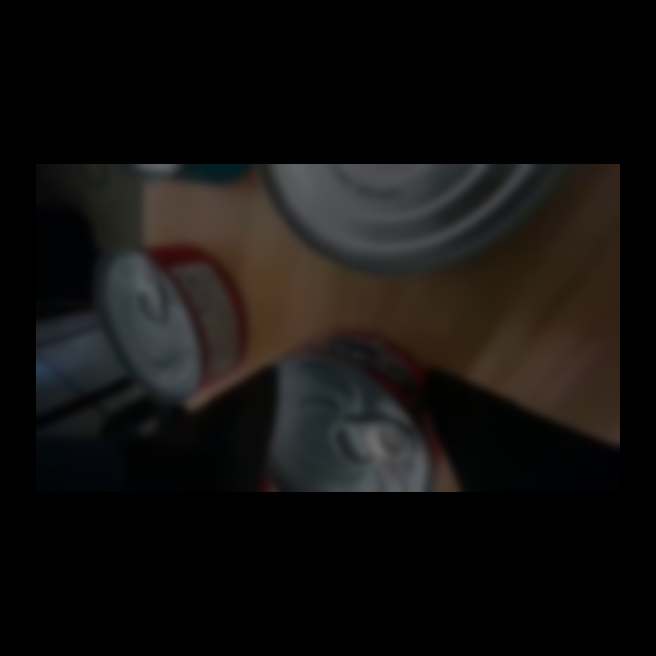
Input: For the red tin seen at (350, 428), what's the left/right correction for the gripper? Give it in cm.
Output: left: 0.3cm
